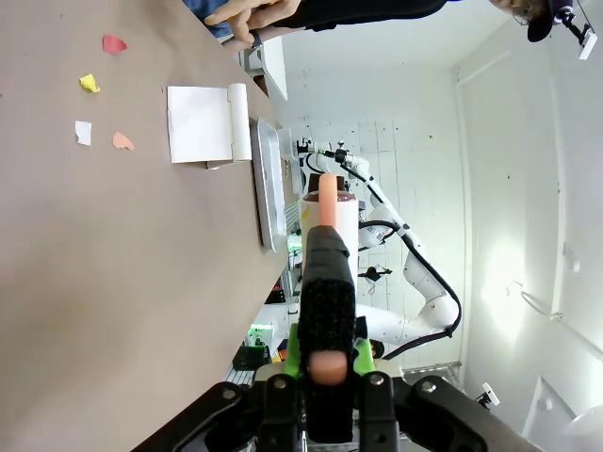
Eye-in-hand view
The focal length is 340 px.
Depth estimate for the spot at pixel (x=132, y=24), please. About 298 mm
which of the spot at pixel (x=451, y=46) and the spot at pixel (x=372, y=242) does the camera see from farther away The spot at pixel (x=451, y=46)
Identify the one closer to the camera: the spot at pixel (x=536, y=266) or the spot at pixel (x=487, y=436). The spot at pixel (x=487, y=436)
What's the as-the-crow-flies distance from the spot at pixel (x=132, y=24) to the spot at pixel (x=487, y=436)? About 433 mm
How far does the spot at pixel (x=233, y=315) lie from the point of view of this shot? About 597 mm
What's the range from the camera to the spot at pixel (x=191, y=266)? About 446 mm
